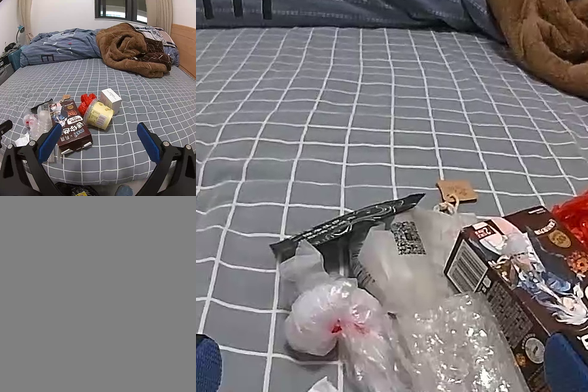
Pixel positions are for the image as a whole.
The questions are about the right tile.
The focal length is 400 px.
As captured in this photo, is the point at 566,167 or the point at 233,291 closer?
the point at 233,291

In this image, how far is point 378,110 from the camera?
522mm

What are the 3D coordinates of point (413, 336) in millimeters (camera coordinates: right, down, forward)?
(13, 82, 226)

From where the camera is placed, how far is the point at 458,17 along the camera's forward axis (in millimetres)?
817

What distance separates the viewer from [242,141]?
0.429 metres

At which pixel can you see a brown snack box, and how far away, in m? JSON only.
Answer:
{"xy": [561, 304], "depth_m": 0.232}

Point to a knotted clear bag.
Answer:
(336, 324)

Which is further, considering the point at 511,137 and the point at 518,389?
the point at 511,137

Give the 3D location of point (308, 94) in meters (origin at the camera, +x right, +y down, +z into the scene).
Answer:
(-0.114, -0.142, 0.540)

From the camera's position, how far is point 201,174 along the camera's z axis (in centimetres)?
37.9

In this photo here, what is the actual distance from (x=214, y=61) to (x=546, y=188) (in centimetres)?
57.3

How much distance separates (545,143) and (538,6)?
1.263 ft

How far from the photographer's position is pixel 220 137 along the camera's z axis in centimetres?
43.2

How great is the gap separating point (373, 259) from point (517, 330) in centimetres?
10.8

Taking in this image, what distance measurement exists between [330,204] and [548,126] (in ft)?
1.146

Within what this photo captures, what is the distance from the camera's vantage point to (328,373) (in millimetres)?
237

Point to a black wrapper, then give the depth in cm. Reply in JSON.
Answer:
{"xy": [349, 223], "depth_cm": 30.5}

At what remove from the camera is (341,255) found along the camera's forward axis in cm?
28.1

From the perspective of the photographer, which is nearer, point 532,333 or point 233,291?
point 532,333

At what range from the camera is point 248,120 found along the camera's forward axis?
467 millimetres
